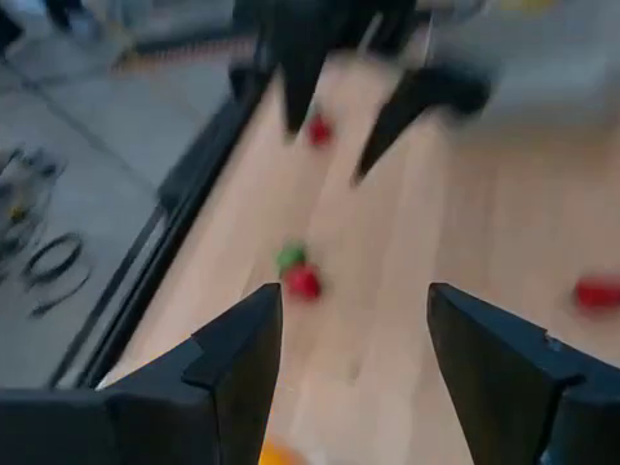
**Question:** Figure out the depth difference between the spot at (115, 297) and the closer spot at (392, 358)
Reply in plain English.
**Answer:** by 145.7 centimeters

**Question:** Which is closer: the spot at (512, 22), the spot at (60, 339)? Reply in plain English.
**Answer:** Should be the spot at (512, 22).

**Question:** Is the spot at (288, 246) farther from the camera than the spot at (62, 151)? Write 1 for yes and 0 for no.
**Answer:** 0

**Question:** Estimate how far the spot at (288, 246) lies from the spot at (60, 339) in the physical scene. Reply in plain English.
**Answer:** My estimate is 173.3 centimeters.

**Question:** What's the distance from my viewpoint to the spot at (616, 180)? Reply in plain English.
**Answer:** That's 36.7 centimeters.

**Question:** The spot at (62, 151) and the spot at (512, 22): distance? Reply in plain English.
**Answer:** Close to 306.0 centimeters.

